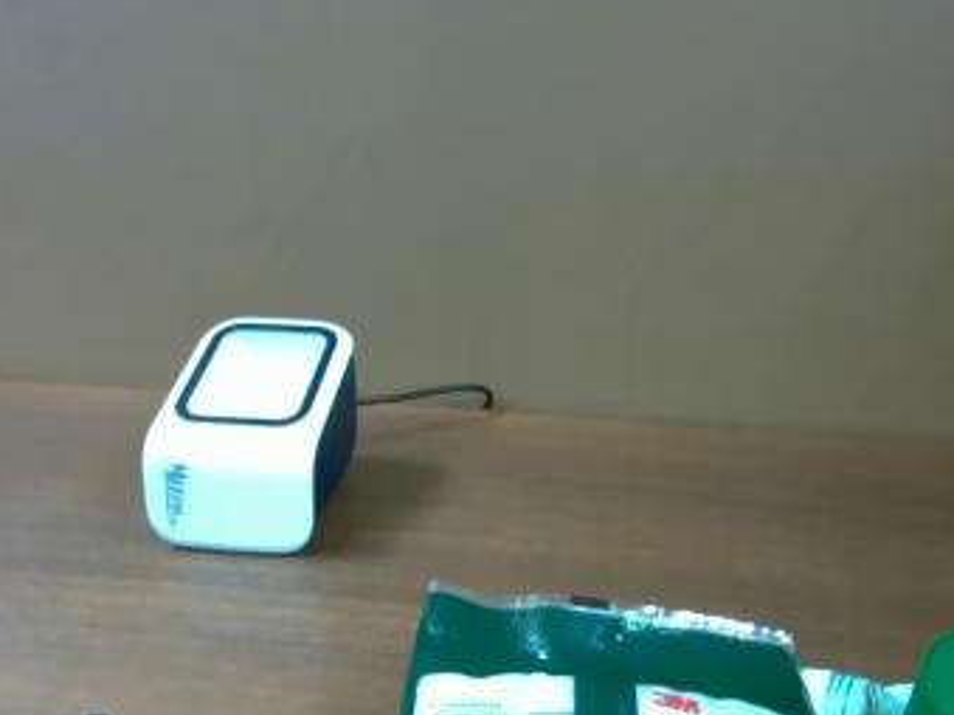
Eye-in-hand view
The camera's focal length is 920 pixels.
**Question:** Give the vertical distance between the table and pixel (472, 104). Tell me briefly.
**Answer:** It's 0.201 metres up.

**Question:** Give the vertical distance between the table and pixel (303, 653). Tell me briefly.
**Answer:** It's 0.000 metres up.

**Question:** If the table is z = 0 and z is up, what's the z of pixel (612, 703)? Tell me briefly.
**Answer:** Its height is 0.059 metres.

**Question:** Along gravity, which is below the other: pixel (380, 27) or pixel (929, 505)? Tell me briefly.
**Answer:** It's pixel (929, 505).

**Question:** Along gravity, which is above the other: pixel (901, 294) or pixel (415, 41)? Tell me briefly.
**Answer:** Pixel (415, 41) is higher.

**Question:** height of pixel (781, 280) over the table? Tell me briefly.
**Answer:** Its height is 0.100 metres.

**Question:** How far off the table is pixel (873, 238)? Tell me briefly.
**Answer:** Its height is 0.130 metres.

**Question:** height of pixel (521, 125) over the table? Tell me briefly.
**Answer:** Its height is 0.189 metres.

